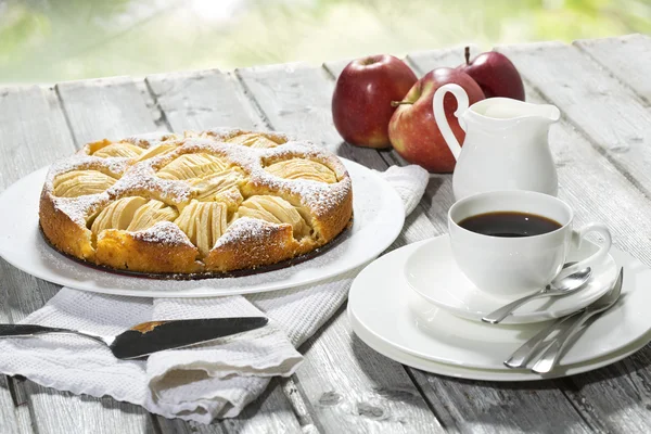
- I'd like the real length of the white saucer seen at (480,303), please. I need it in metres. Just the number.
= 0.147
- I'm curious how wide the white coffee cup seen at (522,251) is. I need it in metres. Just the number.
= 0.076
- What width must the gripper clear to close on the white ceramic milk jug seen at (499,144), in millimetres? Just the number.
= 102
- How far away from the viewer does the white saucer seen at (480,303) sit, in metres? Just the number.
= 1.037
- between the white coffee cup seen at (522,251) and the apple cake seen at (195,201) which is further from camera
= apple cake
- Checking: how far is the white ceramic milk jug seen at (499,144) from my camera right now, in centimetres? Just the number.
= 121.3
